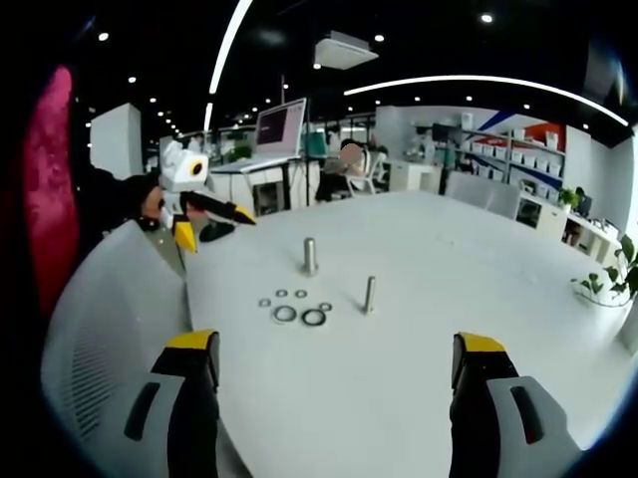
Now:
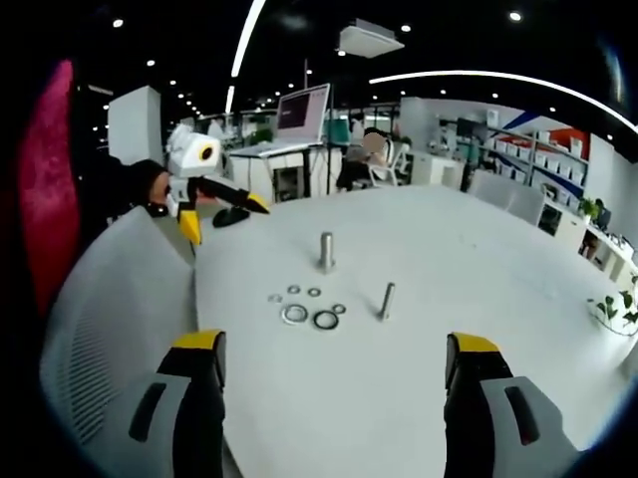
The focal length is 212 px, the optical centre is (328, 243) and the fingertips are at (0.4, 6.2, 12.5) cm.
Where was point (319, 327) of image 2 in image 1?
[308, 324]
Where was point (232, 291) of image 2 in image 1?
[223, 298]
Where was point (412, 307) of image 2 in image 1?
[394, 300]
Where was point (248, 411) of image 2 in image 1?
[244, 408]
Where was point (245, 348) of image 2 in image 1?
[238, 349]
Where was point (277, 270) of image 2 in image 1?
[264, 276]
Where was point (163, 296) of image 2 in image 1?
[158, 307]
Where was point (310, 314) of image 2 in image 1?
[298, 313]
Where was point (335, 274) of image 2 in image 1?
[319, 276]
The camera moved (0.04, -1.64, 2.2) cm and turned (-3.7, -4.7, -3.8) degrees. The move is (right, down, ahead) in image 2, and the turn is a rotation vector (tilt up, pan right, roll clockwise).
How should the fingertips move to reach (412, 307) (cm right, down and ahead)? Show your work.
Match in image 1: (394, 300)
Lens distortion: too large to triangulate
Depth ≈ 28.4 cm
Right of the camera ≈ 12.3 cm
Down from the camera ≈ 9.4 cm
Offset = (right, down, depth) - fingertips = (12.3, 9.4, 28.4) - (0.4, 6.2, 12.5) = (11.9, 3.2, 15.9) cm
Between the fingers? no
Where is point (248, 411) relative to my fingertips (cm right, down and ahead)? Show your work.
Match in image 1: (244, 408)
Lens distortion: too large to triangulate
Depth ≈ 14.9 cm
Right of the camera ≈ -7.9 cm
Down from the camera ≈ 16.7 cm
Offset = (right, down, depth) - fingertips = (-7.9, 16.7, 14.9) - (0.4, 6.2, 12.5) = (-8.3, 10.5, 2.4) cm
Between the fingers? no
